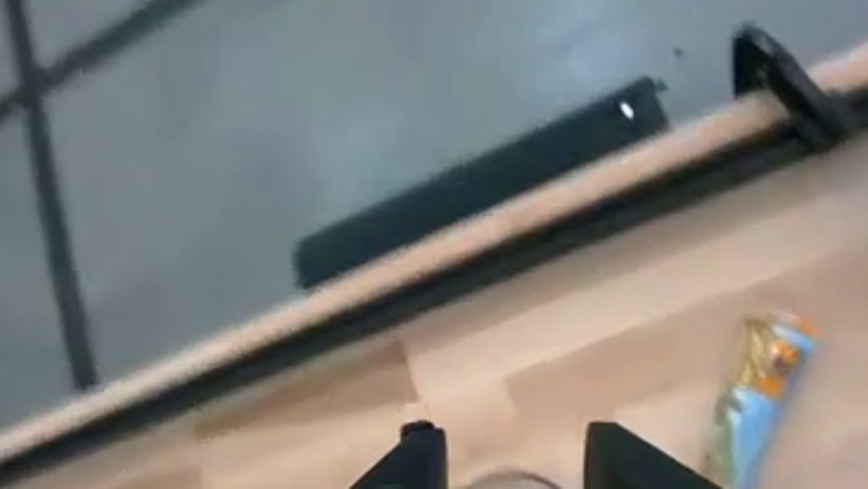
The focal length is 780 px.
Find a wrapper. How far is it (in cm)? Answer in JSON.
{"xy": [776, 333], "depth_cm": 38.8}
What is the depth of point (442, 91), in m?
1.438
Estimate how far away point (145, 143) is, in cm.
170.6
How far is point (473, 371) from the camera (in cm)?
46.1
